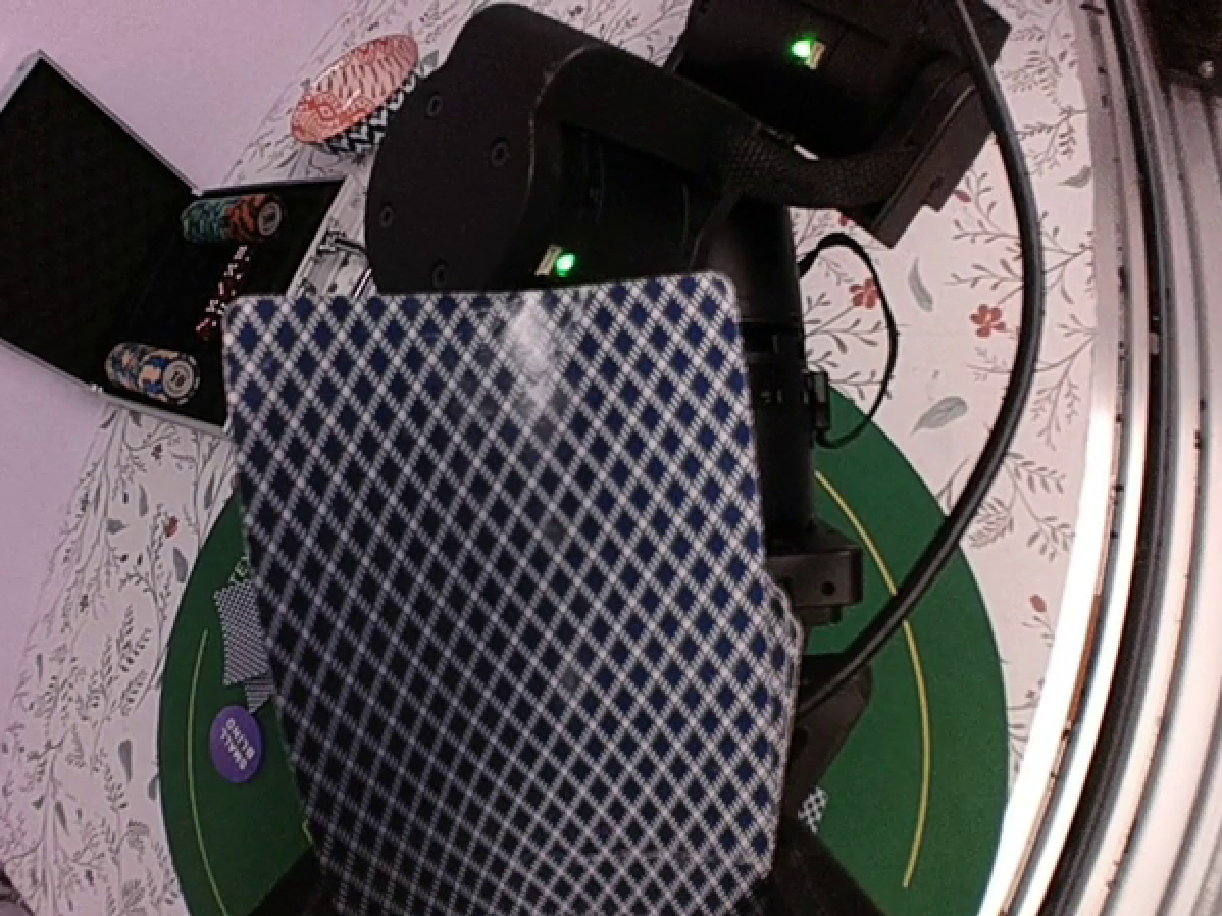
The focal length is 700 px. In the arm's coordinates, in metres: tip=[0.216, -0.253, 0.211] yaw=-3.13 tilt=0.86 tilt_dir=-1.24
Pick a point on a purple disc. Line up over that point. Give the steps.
Purple disc: at (235, 733)
Going straight down, the gripper lands at: (566, 832)
Offset right in the image: about -0.284 m
Offset up in the image: about 0.001 m
Image right, in the arm's axes = (cos(yaw), sin(yaw)) = (cos(-3.13), sin(-3.13)) = (-1.000, -0.012)
Image up, in the arm's axes = (-sin(yaw), cos(yaw)) = (0.012, -1.000)
Move = offset right * image right + offset up * image up = -0.284 * (-1.000, -0.012) + 0.001 * (0.012, -1.000) = (0.284, 0.002) m
Goal = tip + move = (0.216, -0.253) + (0.284, 0.002) = (0.500, -0.251) m
Length of the move = sqrt(0.284^2 + 0.002^2) = 0.284 m
Lined up before moving (within 0.02 m)? 0.284 >= 0.02, so no
